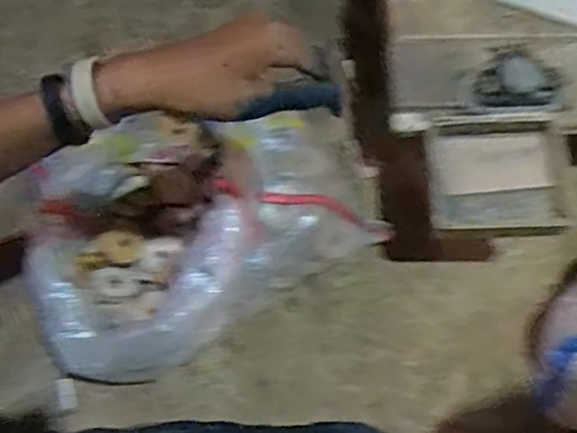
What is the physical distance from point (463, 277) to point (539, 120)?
23.6 cm

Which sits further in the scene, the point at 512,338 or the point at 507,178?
the point at 512,338

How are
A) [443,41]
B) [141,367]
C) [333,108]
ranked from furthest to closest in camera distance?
[443,41], [141,367], [333,108]

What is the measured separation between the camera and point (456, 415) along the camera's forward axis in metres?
0.782

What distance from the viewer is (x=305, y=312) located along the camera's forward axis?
2.756 feet

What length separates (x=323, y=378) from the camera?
83.3 cm

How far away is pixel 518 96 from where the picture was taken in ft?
2.458

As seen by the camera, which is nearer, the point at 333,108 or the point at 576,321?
the point at 333,108

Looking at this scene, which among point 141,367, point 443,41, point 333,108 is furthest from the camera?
point 443,41

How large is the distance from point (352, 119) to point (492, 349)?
36.5 centimetres

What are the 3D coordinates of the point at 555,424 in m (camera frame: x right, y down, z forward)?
(0.316, 0.246, 0.763)

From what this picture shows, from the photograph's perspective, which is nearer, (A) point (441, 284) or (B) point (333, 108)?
(B) point (333, 108)

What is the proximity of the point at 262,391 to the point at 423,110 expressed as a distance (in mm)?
403

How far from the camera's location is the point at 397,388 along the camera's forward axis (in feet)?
2.663

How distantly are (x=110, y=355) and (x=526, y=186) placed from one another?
497mm

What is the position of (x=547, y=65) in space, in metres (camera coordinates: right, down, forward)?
(0.302, -0.176, 0.751)

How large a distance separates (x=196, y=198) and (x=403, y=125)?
11.55 inches

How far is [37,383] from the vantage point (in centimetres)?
81.2

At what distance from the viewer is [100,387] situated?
81.5cm

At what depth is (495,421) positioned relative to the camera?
2.546 feet

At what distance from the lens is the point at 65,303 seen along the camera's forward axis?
749mm

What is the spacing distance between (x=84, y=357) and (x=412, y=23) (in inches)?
21.91

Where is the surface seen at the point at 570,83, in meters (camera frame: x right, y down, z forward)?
(0.331, -0.156, 0.756)
